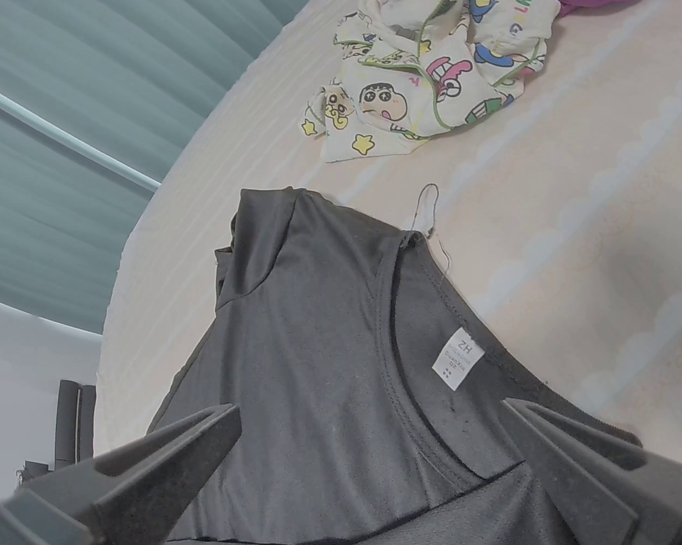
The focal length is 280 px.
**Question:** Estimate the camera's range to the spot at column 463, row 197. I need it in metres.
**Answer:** 0.182 m

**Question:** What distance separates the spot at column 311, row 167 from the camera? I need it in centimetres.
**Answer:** 31.5 cm

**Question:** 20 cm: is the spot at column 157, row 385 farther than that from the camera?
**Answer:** yes

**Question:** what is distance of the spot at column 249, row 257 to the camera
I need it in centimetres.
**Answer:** 31.2 cm

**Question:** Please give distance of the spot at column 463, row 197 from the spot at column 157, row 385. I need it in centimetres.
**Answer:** 51.4 cm

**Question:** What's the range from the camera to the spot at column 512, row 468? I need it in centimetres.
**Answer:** 10.9 cm

